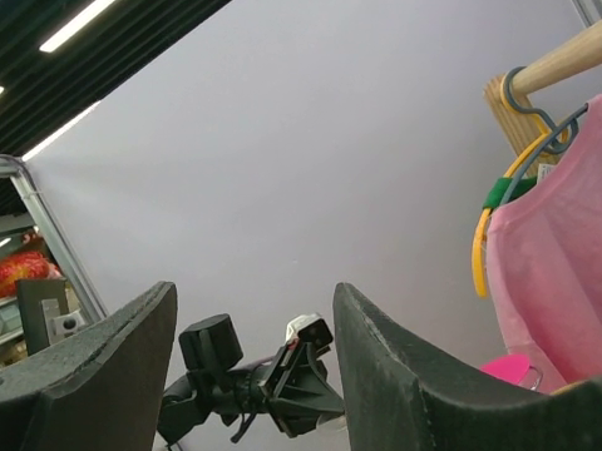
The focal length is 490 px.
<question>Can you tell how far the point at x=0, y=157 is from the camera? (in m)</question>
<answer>0.935 m.</answer>
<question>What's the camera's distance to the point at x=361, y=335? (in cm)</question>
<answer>10.4 cm.</answer>
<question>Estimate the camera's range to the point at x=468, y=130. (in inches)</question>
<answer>31.7 in.</answer>
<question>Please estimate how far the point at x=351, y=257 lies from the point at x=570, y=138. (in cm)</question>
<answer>39.6 cm.</answer>
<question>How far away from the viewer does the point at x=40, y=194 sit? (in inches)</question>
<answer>39.0 in.</answer>
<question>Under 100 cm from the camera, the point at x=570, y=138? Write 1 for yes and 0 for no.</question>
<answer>1</answer>
